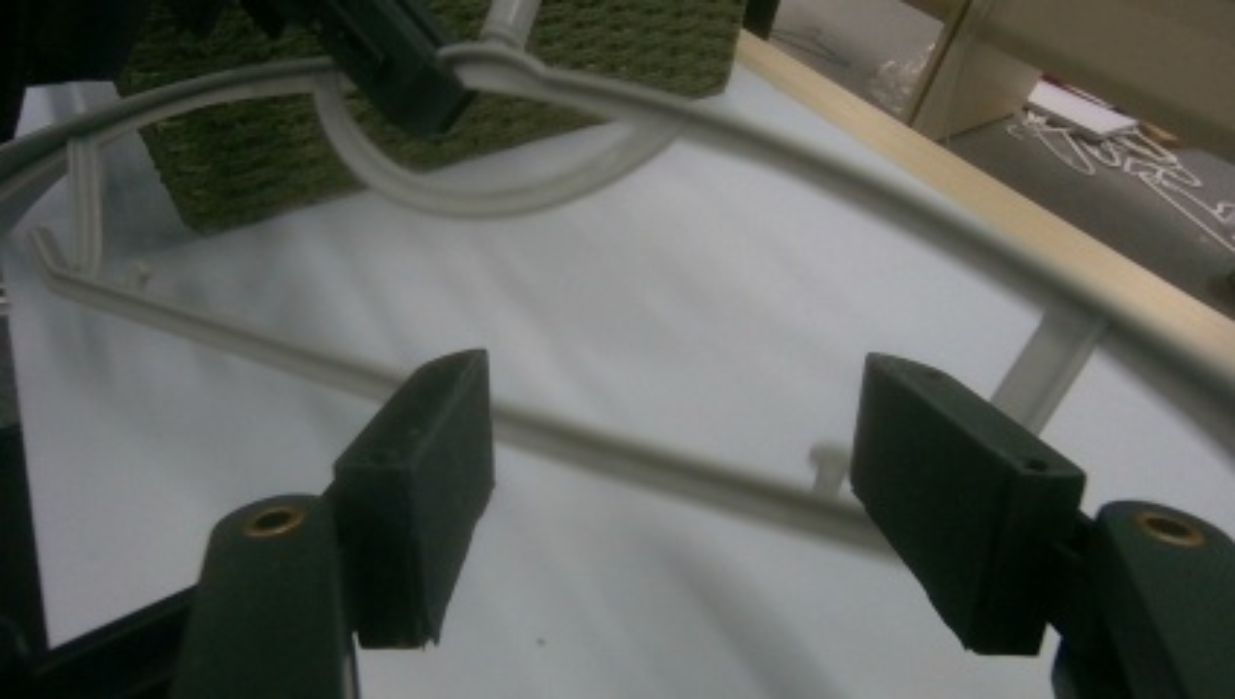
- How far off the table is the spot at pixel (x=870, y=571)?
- 0.0 centimetres
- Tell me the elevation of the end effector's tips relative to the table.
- 13.9 centimetres
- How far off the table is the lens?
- 22.7 centimetres
